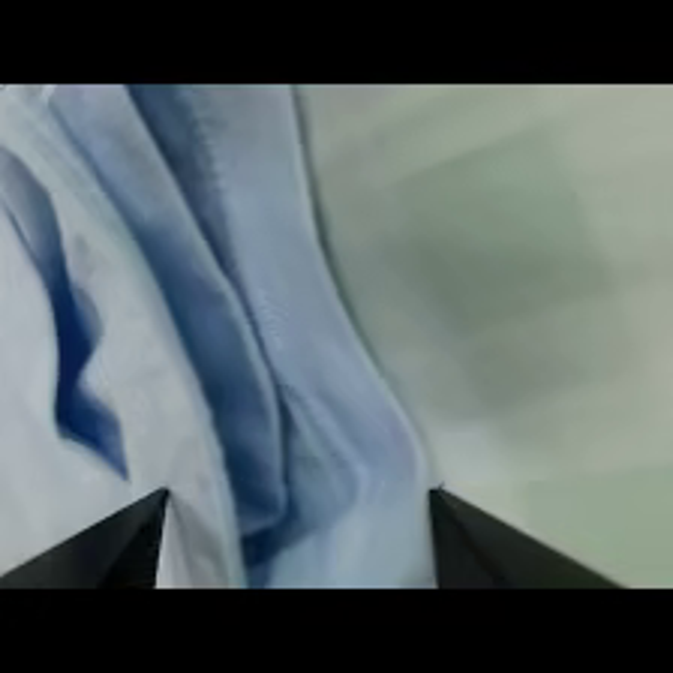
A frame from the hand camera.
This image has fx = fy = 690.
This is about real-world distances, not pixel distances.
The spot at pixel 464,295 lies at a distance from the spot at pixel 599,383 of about 38 mm.
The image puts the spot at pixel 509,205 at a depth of 166 mm.
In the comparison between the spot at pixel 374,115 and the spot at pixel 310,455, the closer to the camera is the spot at pixel 374,115.
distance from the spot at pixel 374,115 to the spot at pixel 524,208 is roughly 46 mm
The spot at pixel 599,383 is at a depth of 166 mm.
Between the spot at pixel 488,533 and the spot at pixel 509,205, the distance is 78 mm.
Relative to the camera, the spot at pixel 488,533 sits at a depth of 162 mm.
